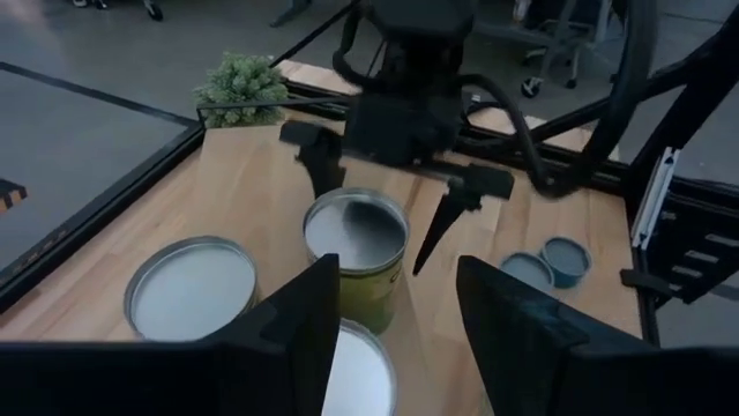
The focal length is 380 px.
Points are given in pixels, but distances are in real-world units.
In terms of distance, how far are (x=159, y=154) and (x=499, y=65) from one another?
269.0 cm

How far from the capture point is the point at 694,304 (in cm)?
145.0

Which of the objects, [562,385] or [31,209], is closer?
[562,385]

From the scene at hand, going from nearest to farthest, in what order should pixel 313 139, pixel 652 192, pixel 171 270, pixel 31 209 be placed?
1. pixel 171 270
2. pixel 313 139
3. pixel 652 192
4. pixel 31 209

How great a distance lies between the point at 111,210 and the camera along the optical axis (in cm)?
53.4

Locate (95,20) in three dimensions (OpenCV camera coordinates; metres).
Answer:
(-2.344, -1.617, 3.127)

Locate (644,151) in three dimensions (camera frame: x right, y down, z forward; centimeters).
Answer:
(42.1, -9.2, 57.1)

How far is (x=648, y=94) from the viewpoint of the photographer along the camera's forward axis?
1.669 ft

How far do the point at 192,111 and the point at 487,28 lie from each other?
2.022m

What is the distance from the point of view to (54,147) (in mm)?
1999

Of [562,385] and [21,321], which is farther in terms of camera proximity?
[21,321]

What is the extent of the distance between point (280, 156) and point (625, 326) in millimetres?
474

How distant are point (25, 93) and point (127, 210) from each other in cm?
265.2

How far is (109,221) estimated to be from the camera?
532 mm

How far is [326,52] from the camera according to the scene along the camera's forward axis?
2978mm

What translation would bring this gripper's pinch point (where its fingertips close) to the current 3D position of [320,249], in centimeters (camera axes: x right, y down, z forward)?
(-4.1, 0.3, 11.4)

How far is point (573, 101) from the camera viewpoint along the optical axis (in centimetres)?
252.4

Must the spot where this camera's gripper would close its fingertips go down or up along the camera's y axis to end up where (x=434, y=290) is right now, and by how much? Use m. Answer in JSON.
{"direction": "down", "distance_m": 0.084}

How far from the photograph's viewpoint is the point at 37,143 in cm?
200.5

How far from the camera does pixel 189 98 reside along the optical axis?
7.864 feet

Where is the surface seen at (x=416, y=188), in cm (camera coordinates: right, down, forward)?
(7.3, -3.7, 61.8)

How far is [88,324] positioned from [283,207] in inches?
11.24

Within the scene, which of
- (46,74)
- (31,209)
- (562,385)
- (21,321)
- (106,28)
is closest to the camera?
(562,385)

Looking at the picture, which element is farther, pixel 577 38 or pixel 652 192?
pixel 577 38

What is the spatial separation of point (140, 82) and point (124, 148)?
2.363 feet

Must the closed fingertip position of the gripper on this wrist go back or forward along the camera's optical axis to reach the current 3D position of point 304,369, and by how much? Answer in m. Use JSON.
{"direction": "back", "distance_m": 0.044}

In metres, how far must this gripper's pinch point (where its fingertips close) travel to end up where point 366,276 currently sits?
0.114
